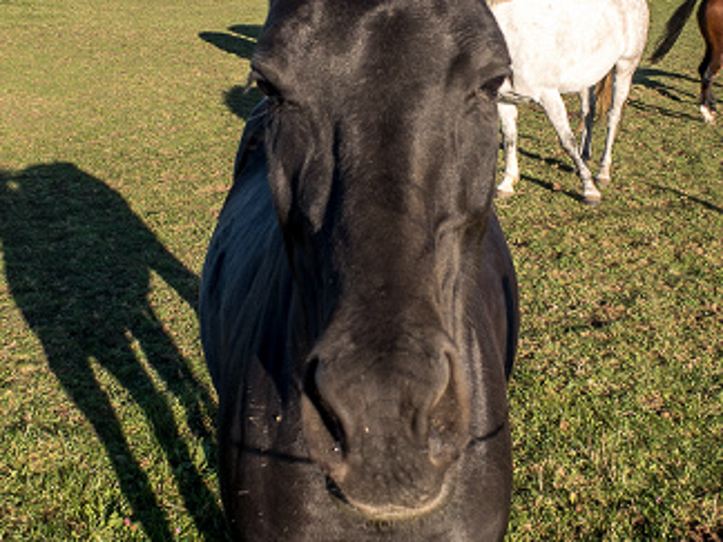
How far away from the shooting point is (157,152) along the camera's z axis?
947cm

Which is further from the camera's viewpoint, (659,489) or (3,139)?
(3,139)

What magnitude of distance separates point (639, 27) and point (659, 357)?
5105 millimetres

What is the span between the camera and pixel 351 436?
138 centimetres

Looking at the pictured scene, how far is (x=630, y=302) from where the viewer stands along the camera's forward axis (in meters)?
5.92

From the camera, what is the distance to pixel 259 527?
213 centimetres

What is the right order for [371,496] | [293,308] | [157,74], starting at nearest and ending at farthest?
[371,496] < [293,308] < [157,74]

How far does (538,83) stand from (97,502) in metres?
5.90

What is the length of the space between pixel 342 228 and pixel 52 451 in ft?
11.0

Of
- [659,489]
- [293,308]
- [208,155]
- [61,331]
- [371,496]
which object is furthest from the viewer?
[208,155]

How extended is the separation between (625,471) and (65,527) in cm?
263

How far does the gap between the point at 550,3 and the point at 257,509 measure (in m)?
7.16

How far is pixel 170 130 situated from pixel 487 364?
889 cm

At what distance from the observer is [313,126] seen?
156 cm

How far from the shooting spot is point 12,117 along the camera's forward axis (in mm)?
11037

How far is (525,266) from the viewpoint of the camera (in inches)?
258

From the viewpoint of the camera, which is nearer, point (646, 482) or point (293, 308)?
point (293, 308)

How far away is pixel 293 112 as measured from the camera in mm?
1600

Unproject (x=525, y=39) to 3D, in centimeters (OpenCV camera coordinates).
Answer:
(163, -231, 786)

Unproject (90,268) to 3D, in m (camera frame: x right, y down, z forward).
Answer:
(-2.13, -0.03, 6.41)

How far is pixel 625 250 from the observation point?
22.5ft

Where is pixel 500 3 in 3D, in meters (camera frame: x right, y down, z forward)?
(1.38, -2.66, 7.82)

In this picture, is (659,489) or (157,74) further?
(157,74)
